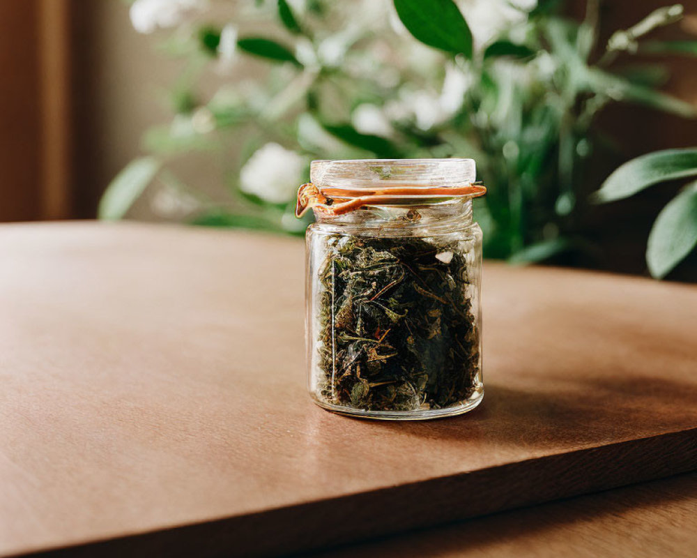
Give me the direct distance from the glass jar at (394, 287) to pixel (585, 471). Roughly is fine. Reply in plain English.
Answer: roughly 9 centimetres
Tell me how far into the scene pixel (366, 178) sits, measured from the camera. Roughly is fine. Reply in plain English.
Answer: Roughly 40 centimetres.
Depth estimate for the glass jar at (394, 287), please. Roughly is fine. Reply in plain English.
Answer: Around 39 centimetres.
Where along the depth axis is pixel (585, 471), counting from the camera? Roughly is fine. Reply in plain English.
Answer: Pixel (585, 471) sits about 37 centimetres away.
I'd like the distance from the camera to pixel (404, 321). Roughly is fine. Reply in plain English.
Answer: Somewhere near 39 centimetres.
